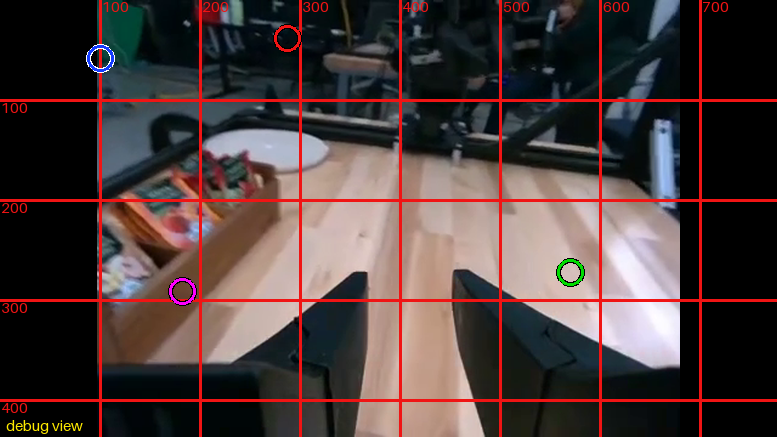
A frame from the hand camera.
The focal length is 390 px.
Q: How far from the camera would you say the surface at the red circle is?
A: 2.67 m
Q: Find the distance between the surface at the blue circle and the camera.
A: 3.10 m
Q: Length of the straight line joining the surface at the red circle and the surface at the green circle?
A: 2.74 m
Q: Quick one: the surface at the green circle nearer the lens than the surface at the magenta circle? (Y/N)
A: N
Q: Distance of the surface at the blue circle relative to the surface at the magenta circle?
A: 3.80 m
